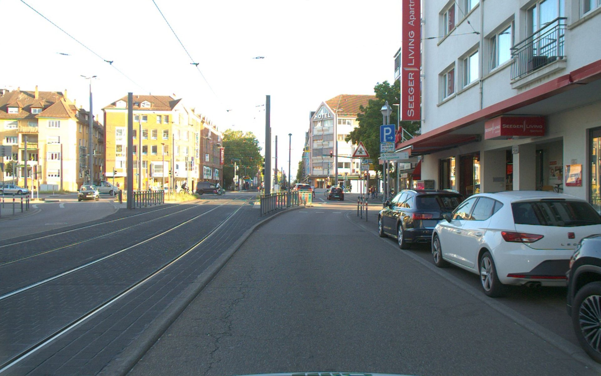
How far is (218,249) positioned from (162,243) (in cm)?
195

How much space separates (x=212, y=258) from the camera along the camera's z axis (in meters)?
10.1

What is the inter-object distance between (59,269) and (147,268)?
4.77ft

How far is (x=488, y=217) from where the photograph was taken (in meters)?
7.62

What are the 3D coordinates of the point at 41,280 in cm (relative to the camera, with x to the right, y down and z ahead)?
(-411, 142, 787)

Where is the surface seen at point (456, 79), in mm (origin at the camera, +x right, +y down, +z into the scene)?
(6556, -4369, 21956)

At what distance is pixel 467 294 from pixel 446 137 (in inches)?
535

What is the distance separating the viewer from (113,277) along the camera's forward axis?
26.5ft

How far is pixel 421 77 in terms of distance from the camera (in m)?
27.3

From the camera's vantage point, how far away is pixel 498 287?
6.97 metres

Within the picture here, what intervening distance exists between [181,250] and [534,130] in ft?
32.0

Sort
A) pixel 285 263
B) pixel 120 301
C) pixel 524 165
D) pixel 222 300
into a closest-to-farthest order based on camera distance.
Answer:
1. pixel 120 301
2. pixel 222 300
3. pixel 285 263
4. pixel 524 165

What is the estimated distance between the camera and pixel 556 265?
6.49 m

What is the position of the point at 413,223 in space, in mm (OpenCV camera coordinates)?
(2597, 876, 12086)

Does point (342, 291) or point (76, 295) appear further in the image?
point (342, 291)

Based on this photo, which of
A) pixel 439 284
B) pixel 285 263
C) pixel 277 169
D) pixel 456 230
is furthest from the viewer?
pixel 277 169

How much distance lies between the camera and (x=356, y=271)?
30.3ft

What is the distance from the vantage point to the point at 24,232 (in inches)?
653

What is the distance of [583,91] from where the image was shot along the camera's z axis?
1060cm

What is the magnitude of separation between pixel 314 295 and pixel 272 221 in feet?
47.5

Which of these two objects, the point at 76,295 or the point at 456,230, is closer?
the point at 76,295

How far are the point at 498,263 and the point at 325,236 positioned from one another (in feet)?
29.9
